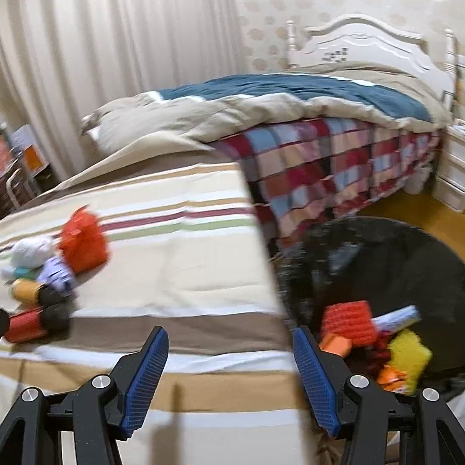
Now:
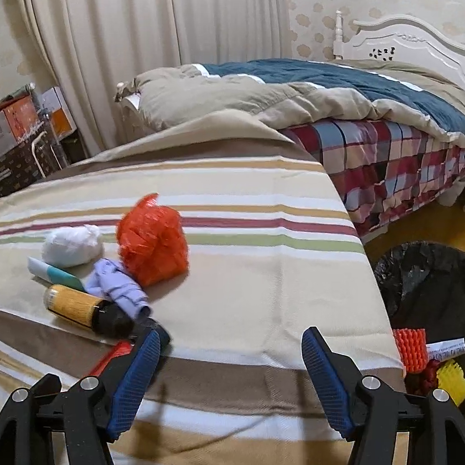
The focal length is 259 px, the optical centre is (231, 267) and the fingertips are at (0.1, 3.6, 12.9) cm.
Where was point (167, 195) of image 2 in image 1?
[103, 209]
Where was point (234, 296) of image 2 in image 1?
[135, 271]
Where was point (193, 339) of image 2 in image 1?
[101, 303]
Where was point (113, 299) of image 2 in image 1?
[49, 283]
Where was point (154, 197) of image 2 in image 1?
[84, 208]
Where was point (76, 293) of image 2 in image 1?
[28, 282]
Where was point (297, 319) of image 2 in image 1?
[177, 280]
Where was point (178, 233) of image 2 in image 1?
[95, 230]
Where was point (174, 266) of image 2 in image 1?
[96, 255]
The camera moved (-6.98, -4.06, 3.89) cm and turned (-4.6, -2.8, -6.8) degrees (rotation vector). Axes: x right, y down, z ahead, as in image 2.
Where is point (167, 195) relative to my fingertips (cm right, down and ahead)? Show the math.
Same point in image 1: (103, 209)
Lens distortion: too large to triangulate
Estimated depth: about 25.4 cm
Right of the camera: about -6.6 cm
Down from the camera: about -7.4 cm
From the fingertips = (right, down, depth) - fingertips = (-6.6, -7.4, 25.4) - (0.1, 3.6, 12.9) = (-6.7, -11.0, 12.5) cm
Between the fingers? no
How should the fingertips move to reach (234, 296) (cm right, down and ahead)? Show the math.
Same point in image 1: (135, 271)
Lens distortion: too large to triangulate
Estimated depth: about 16.6 cm
Right of the camera = (x - centre x) * depth / focal length = (234 - 231) * 16.6 / 259 = 0.2 cm
Down from the camera = (y - centre y) * depth / focal length = (296 - 267) * 16.6 / 259 = 1.9 cm
From the fingertips = (right, down, depth) - fingertips = (0.2, 1.9, 16.6) - (0.1, 3.6, 12.9) = (0.1, -1.7, 3.7) cm
Between the fingers? no
